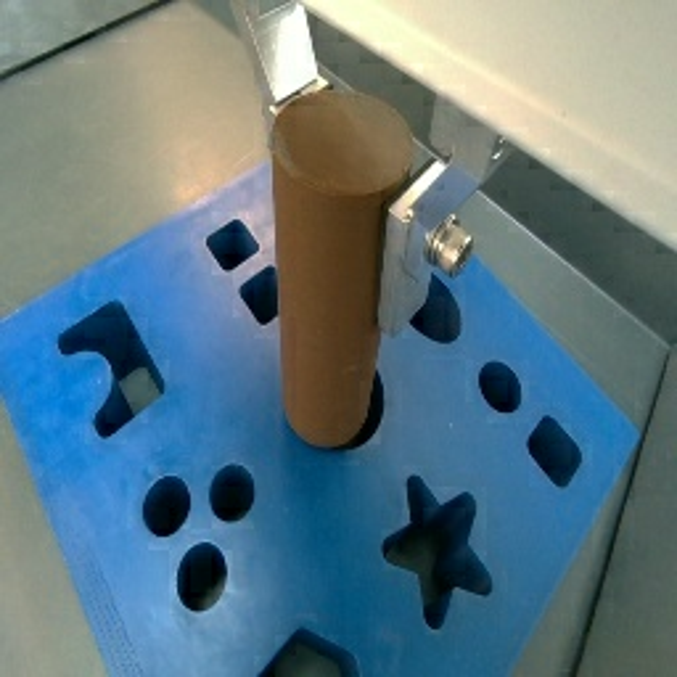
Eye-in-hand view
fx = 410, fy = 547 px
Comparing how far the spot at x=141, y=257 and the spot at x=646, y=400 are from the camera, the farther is the spot at x=646, y=400.
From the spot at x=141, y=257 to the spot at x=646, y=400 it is thirteen inches.
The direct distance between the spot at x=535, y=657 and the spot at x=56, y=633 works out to nine inches.
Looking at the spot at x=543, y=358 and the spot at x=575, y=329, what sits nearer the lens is the spot at x=543, y=358.
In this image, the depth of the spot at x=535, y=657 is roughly eight inches.
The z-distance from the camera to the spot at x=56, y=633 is seven inches.
